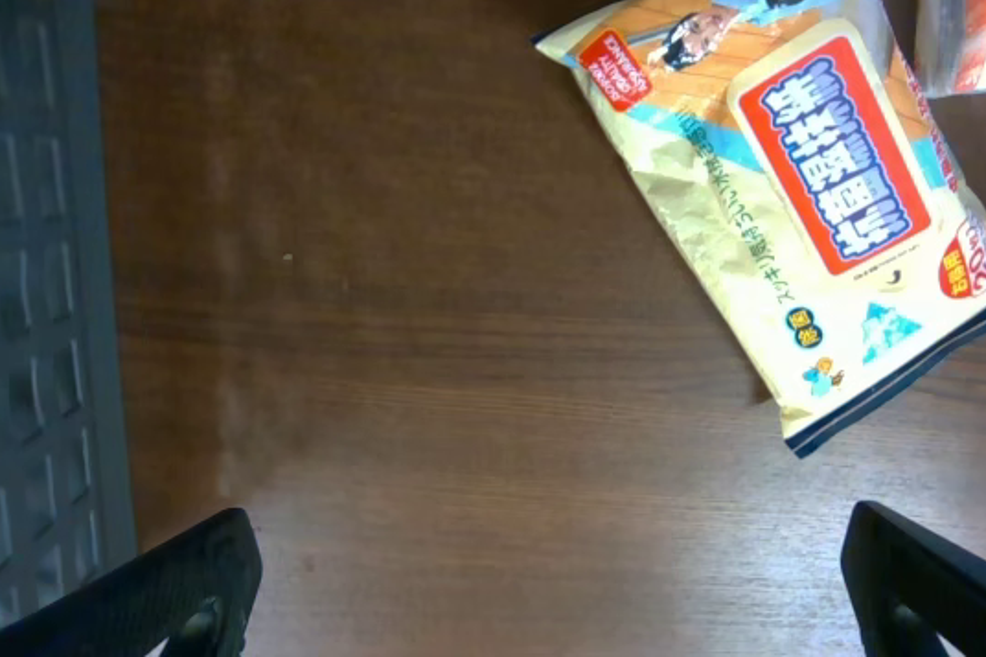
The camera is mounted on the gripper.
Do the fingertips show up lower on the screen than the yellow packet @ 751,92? Yes.
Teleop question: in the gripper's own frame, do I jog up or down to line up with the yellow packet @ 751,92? Move the gripper up.
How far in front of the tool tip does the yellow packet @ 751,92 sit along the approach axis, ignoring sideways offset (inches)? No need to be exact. The yellow packet @ 751,92 is 7 inches ahead.
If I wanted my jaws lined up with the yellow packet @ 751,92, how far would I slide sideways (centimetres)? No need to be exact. About 8 centimetres right.
